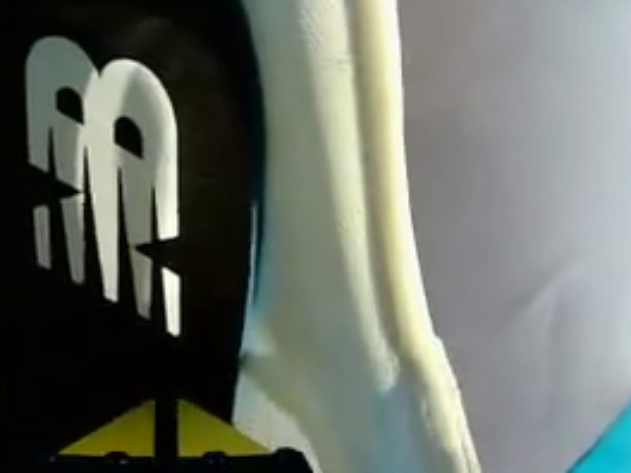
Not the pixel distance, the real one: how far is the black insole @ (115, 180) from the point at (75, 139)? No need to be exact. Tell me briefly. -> It comes to 1 cm.
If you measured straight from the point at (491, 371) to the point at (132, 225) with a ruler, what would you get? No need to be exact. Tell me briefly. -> Best guess: 21 cm.
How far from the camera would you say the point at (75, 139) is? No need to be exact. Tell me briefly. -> 9 cm, roughly.
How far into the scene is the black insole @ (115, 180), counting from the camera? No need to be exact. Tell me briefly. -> 9 cm.
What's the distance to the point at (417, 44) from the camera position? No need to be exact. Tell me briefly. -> Close to 18 cm.
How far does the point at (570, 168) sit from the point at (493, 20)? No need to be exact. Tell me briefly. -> It comes to 10 cm.
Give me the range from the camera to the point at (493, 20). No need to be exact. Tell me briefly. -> Close to 21 cm.
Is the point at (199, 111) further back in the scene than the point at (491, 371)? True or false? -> False
